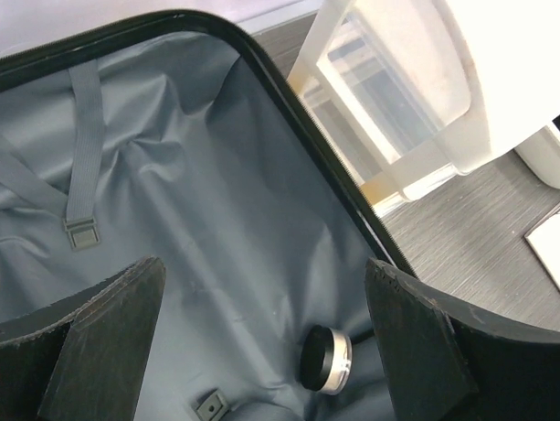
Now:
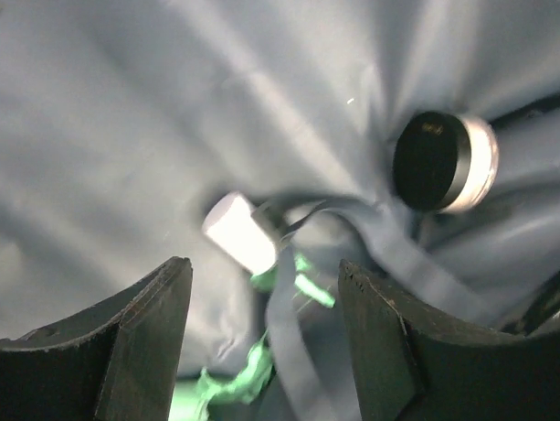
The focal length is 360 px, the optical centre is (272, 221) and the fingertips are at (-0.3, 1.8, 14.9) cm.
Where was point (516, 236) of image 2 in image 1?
[366, 411]
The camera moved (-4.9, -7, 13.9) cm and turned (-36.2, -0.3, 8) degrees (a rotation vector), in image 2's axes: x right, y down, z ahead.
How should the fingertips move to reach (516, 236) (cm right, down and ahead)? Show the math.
In image 1: (366, 411)
Lens distortion: small
Corrected for the turn = (366, 411) rotated by (36.2, 0.3, -8) degrees = (367, 155)
Parallax in x = 367 - 516 = -149 px
Pixels from centre = 367 - 272 = 95 px
Depth = (focal length · move right - pixels from centre · move ahead) / parallax = (360 · (-4.9) - 95 · 13.9) / (-149) = (-1764 - 1320.5) / (-149) = -3084.5 / (-149) = 20.7 cm
Right of the camera ≈ 14.3 cm
Down from the camera ≈ 0.9 cm
From the fingertips = (right, down, depth) - fingertips = (14.3, 0.9, 20.7) - (-0.3, 1.8, 14.9) = (14.6, -0.9, 5.8) cm
Is that point where the fingertips would close? no
